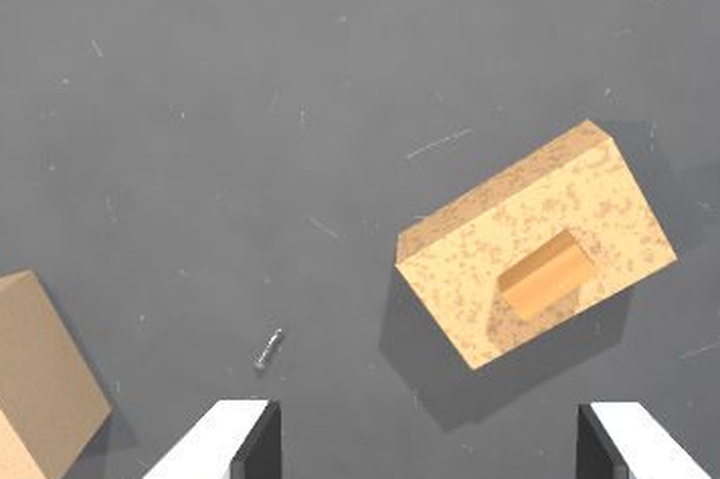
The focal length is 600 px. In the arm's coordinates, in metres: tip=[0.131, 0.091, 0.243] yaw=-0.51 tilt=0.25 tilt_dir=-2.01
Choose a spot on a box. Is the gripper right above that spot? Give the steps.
Box: pixel (522, 223)
Spot straight below the gripper: (423, 150)
Gap right in the picture ≈ 0.050 m
Gap up in the picture ≈ -0.027 m
Picture right, in the arm's axes = (cos(yaw), sin(yaw)) = (cos(-0.51), sin(-0.51)) = (0.873, -0.488)
Picture up, in the arm's axes = (-sin(yaw), cos(yaw)) = (0.488, 0.873)
Move = gap right × picture right + gap up × picture up = 0.050 × (0.873, -0.488) + (-0.027) × (0.488, 0.873) = (0.030, -0.048) m
Goal = tip + move = (0.131, 0.091) + (0.030, -0.048) = (0.161, 0.043) m
Length of the move = √(0.030² + (-0.048)²) = 0.057 m
Lined up (within 0.02 m)? 0.057 ≥ 0.02, so no
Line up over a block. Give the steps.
Block: pixel (547, 275)
Spot straight below the gripper: (423, 150)
Gap right in the picture ≈ 0.061 m
Gap up in the picture ≈ -0.047 m
Picture right, in the arm's axes = (cos(yaw), sin(yaw)) = (cos(-0.51), sin(-0.51)) = (0.873, -0.488)
Picture up, in the arm's axes = (-sin(yaw), cos(yaw)) = (0.488, 0.873)
Move = gap right × picture right + gap up × picture up = 0.061 × (0.873, -0.488) + (-0.047) × (0.488, 0.873) = (0.030, -0.071) m
Goal = tip + move = (0.131, 0.091) + (0.030, -0.071) = (0.161, 0.020) m
Length of the move = √(0.030² + (-0.071)²) = 0.077 m
Lined up already (within 0.02 m)? 0.077 ≥ 0.02, so no
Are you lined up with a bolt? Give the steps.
Bolt: pixel (270, 348)
Spot straight below the gripper: (423, 150)
Gap right in the picture ≈ -0.098 m
Gap up in the picture ≈ -0.128 m
Picture right, in the arm's axes = (cos(yaw), sin(yaw)) = (cos(-0.51), sin(-0.51)) = (0.873, -0.488)
Picture up, in the arm's axes = (-sin(yaw), cos(yaw)) = (0.488, 0.873)
Move = gap right × picture right + gap up × picture up = -0.098 × (0.873, -0.488) + (-0.128) × (0.488, 0.873) = (-0.148, -0.064) m
Goal = tip + move = (0.131, 0.091) + (-0.148, -0.064) = (-0.017, 0.027) m
Length of the move = √((-0.148)² + (-0.064)²) = 0.161 m
Lined up (within 0.02 m)? 0.161 ≥ 0.02, so no
